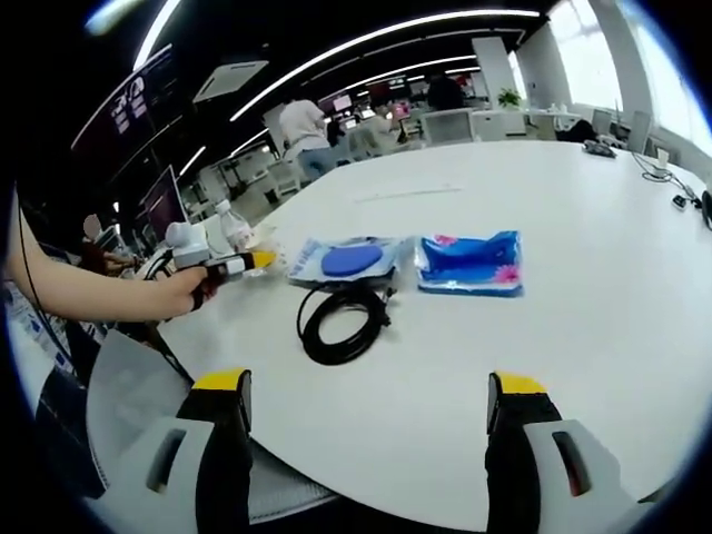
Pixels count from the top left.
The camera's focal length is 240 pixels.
(1) how far away is pixel (381,91) from the camera in this shot
Solution: About 258.2 cm from the camera.
(2) please estimate depth for pixel (178,358)
Solution: Close to 33.3 cm.
(3) In this picture, how far from the camera is pixel (401,338)?
Solution: Roughly 24.0 cm from the viewpoint.
(4) What's the range from the camera to pixel (467,340)?
Solution: Roughly 20.8 cm from the viewpoint.
(5) Tell me the distance from the viewpoint to pixel (382,409).
Solution: I'd estimate 18.2 cm.
(6) When you look at this photo, can you tell me which of the two, pixel (399,230) or pixel (391,186), is positioned farther away from the camera that took it?
Solution: It would be pixel (391,186).
